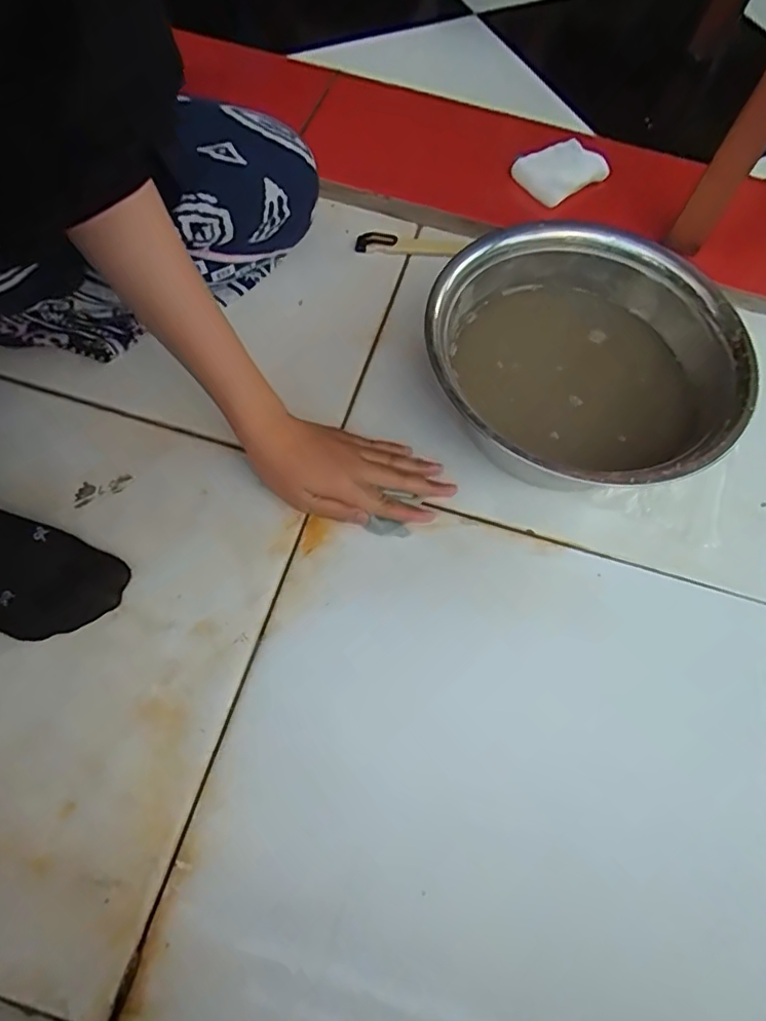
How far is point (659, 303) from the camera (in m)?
0.476
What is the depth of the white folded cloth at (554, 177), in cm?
67.3
